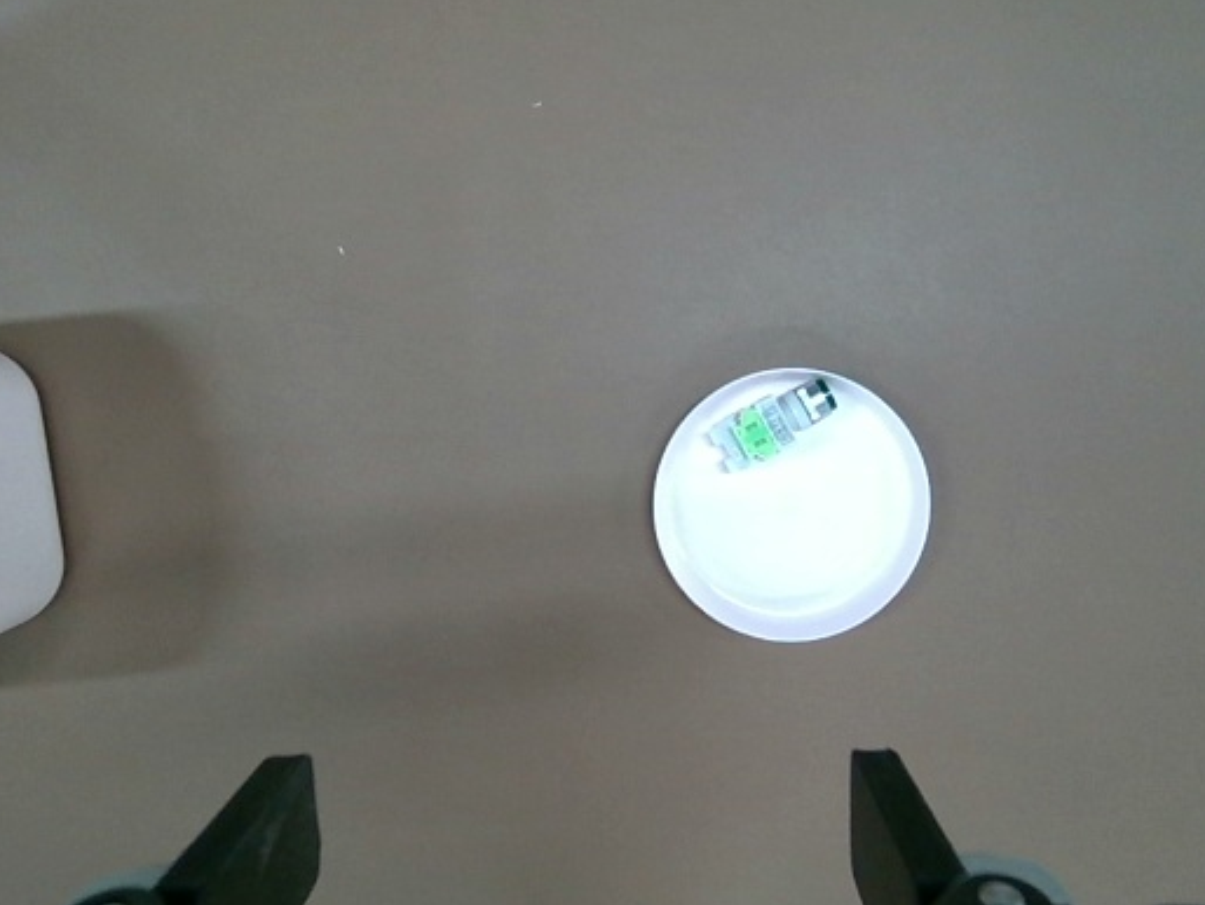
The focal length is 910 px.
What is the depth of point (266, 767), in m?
0.144
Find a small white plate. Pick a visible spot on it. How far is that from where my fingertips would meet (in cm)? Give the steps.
Where the fingertips would meet: at (583, 770), depth ≈ 16.4 cm
Small white plate: at (795, 547), depth ≈ 62.3 cm
Forward = object depth - fingertip depth = 62.3 - 16.4 = 45.9 cm
Right of the fingertips ≈ 11.6 cm
Down from the fingertips ≈ 1.4 cm
Distance = sqrt(forward^2 + right^2 + down^2) = sqrt(45.9^2 + 11.6^2 + 1.4^2) = 47.4 cm
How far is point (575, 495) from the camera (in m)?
0.630
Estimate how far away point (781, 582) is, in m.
0.624
